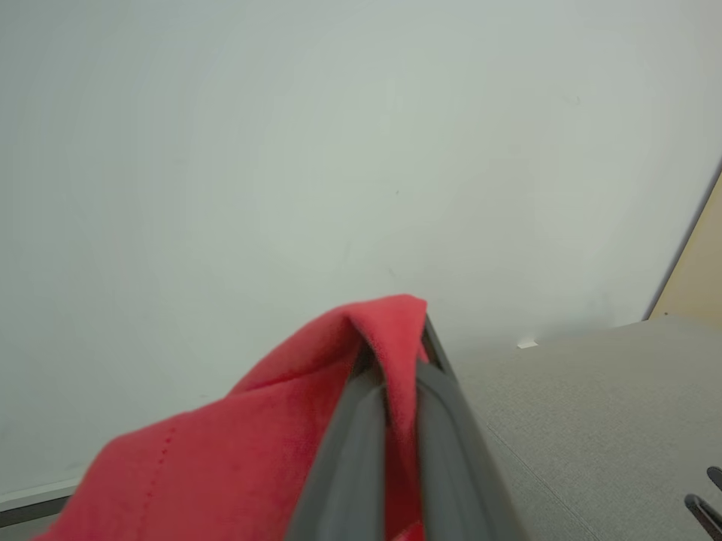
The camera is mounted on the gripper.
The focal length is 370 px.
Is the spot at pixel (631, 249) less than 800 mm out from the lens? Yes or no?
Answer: no
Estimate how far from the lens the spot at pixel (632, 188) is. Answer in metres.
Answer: 1.06 m
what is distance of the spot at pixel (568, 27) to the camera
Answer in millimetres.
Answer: 744 mm
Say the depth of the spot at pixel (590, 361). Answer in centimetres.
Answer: 68 cm
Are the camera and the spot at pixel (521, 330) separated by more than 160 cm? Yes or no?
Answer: no
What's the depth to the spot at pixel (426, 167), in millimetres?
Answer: 719 mm
